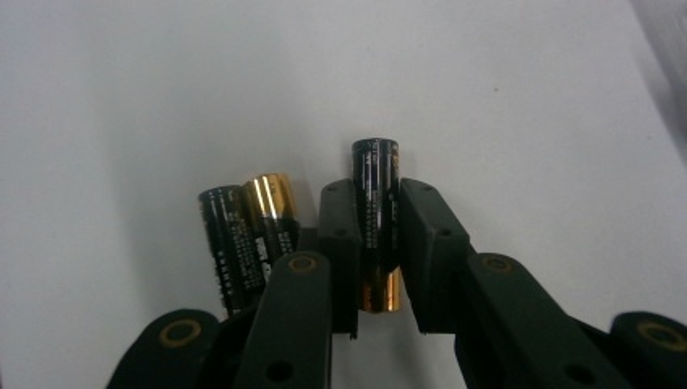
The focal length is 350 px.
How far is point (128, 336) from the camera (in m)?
0.114
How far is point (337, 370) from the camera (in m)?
0.109
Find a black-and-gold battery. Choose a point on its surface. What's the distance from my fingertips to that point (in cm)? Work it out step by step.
Where the fingertips would meet: pixel (370, 214), depth ≈ 11.2 cm
Black-and-gold battery: pixel (222, 200), depth ≈ 10.3 cm
Forward = object depth − fingertip depth = 10.3 − 11.2 = -0.9 cm
Right of the fingertips ≈ -4.4 cm
Down from the fingertips ≈ -0.5 cm
Distance = √(forward² + right² + down²) = √((-0.9)² + (-4.4)² + (-0.5)²) = 4.5 cm
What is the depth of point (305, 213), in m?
0.115
